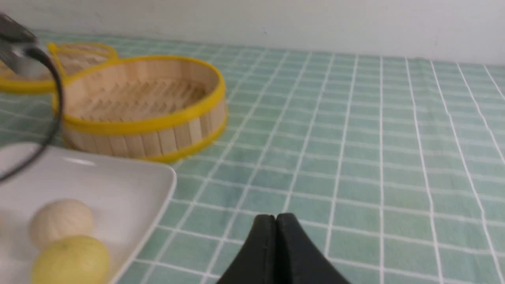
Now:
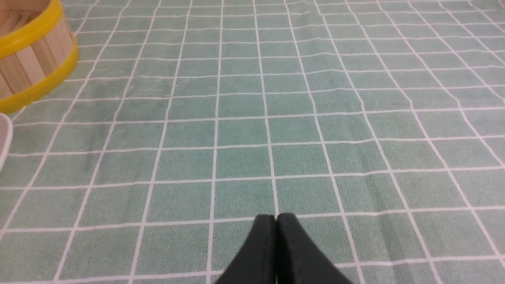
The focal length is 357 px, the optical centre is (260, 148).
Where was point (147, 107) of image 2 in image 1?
[275, 177]
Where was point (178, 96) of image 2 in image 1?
[303, 172]
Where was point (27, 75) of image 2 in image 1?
[191, 136]
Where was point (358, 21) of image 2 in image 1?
[487, 127]
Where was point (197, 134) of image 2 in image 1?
[315, 211]
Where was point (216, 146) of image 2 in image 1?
[331, 225]
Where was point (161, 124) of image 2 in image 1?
[285, 196]
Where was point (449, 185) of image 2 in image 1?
out of view
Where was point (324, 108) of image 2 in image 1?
[442, 209]
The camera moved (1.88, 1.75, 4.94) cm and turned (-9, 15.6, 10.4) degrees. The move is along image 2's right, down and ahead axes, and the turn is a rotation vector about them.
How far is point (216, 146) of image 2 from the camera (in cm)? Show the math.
Same point in image 1: (331, 225)
Lens distortion: small
With the camera's turn undone = (331, 225) rotated by (9, -15.6, -10.4) degrees = (240, 162)
Shift in x = 240 - 216 = 24 px
Pixels from centre = 240 - 260 = -20 px
Depth = (focal length * move right - pixels from centre * move ahead) / shift = (357 * 1.88 - (-20) * 4.94) / 24 = (671.16 - (-98.8)) / 24 = 769.96 / 24 = 32.1 cm
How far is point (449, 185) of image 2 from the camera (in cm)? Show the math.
Same point in image 1: out of view, so can't triangulate
Depth ~ 28.7 cm
